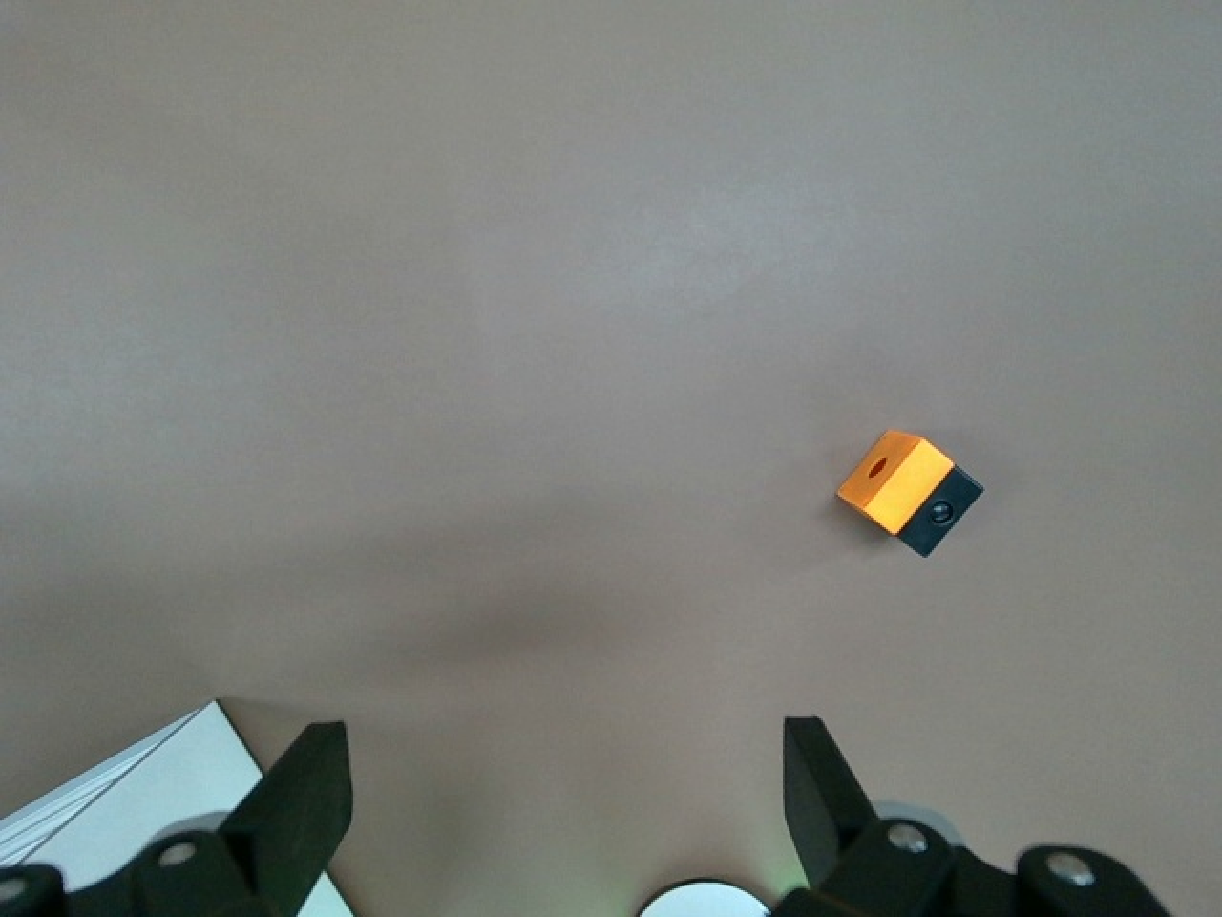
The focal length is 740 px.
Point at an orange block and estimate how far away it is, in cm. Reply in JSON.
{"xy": [898, 476], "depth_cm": 56.5}
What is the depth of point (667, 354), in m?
0.625
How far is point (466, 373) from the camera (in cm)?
62.8
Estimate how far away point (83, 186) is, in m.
0.604
